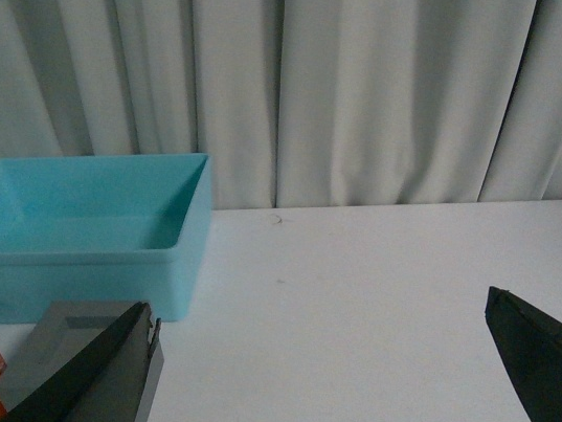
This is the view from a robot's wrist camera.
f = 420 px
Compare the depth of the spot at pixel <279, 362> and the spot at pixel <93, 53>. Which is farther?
The spot at pixel <93, 53>.
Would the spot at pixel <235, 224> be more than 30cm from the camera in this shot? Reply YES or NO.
YES.
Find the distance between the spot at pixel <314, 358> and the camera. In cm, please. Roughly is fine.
42cm.
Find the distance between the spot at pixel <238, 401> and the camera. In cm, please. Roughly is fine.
37cm.
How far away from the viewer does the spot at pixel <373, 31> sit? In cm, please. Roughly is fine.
52cm.
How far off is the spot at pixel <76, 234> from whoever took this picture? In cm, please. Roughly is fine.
60cm.
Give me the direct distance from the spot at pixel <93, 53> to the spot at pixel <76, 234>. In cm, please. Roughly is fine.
25cm.
